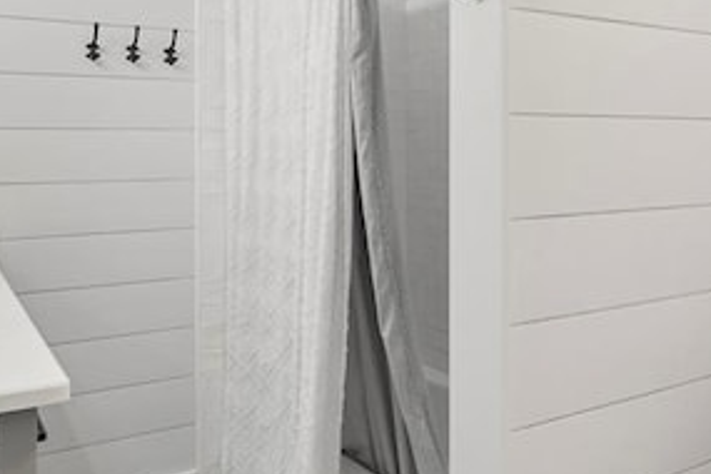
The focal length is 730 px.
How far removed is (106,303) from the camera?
8.00ft

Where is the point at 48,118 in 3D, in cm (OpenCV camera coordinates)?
(-95, -37, 229)

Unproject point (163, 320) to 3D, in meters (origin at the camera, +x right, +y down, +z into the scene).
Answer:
(-0.65, 0.27, 2.54)

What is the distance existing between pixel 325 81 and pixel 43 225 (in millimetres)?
1089

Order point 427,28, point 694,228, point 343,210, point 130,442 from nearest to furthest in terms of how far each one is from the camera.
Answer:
point 694,228 → point 343,210 → point 427,28 → point 130,442

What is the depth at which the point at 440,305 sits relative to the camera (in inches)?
78.8

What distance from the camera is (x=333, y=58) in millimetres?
1752

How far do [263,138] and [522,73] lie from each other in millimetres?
1188

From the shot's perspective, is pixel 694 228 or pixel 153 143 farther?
pixel 153 143

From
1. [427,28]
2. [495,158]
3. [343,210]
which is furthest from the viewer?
[427,28]

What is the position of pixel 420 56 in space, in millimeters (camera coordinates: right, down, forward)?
(195, -541, 2129)

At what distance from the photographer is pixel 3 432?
1063mm

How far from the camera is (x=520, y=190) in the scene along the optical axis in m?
1.18

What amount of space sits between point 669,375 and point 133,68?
185 cm

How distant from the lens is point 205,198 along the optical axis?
100 inches

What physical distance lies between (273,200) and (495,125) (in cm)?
111

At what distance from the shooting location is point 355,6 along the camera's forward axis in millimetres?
1733

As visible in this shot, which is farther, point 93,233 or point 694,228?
point 93,233

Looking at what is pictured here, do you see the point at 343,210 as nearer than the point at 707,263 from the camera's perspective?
No

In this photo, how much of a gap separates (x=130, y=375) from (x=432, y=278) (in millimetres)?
1127

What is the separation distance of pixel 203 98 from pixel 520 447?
171cm

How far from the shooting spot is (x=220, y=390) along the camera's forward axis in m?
2.60

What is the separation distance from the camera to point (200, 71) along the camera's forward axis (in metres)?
2.49
